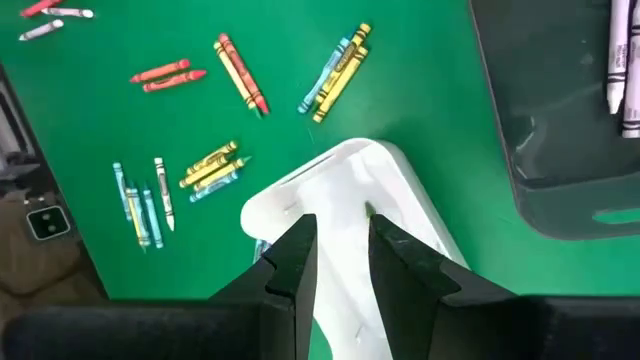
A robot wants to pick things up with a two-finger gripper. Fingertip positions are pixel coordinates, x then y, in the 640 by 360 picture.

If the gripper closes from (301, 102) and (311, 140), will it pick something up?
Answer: No

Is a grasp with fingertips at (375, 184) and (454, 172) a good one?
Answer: Yes

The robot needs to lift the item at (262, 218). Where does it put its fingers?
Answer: [[325, 136], [332, 175]]

